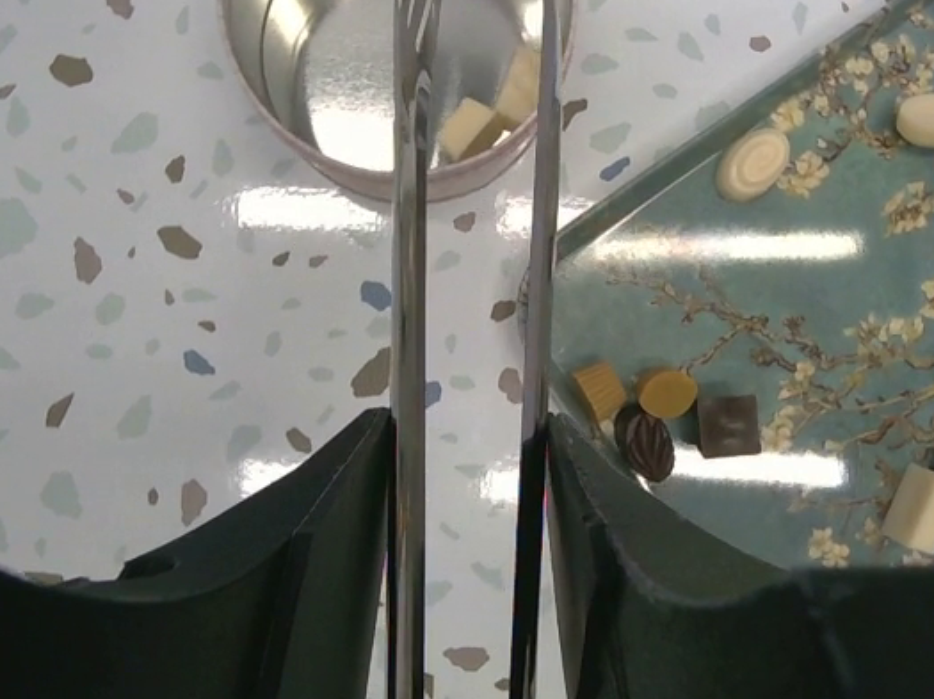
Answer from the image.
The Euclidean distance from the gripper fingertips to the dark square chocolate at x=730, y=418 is 0.19 meters.
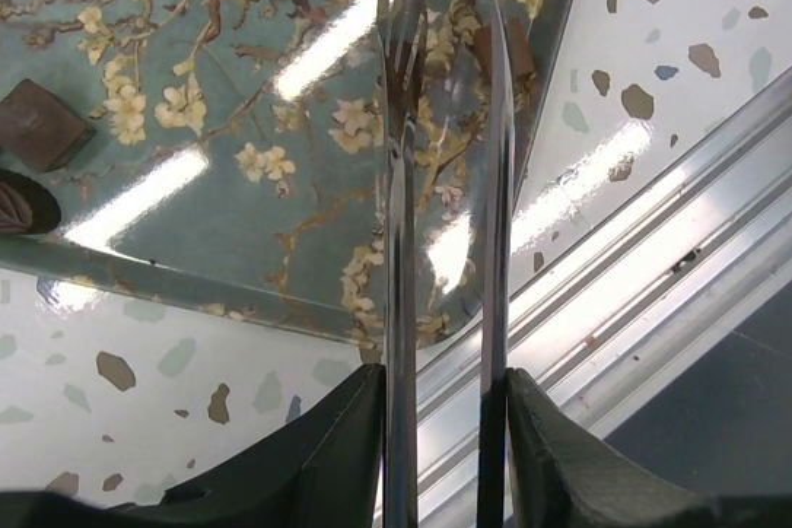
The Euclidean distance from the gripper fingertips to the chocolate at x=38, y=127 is 0.19 meters.
